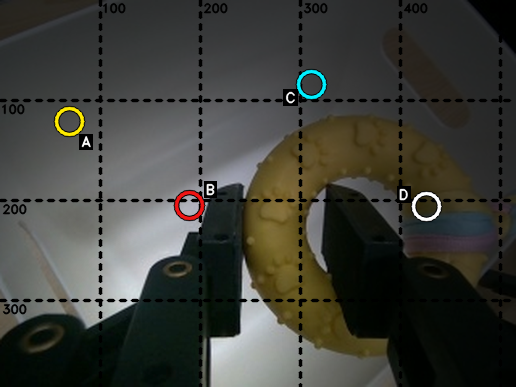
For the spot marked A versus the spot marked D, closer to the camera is the spot marked D.
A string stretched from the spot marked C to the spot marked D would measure 24.2 cm.
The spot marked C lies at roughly 31.3 cm from the camera.
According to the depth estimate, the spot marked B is 27.3 cm from the camera.
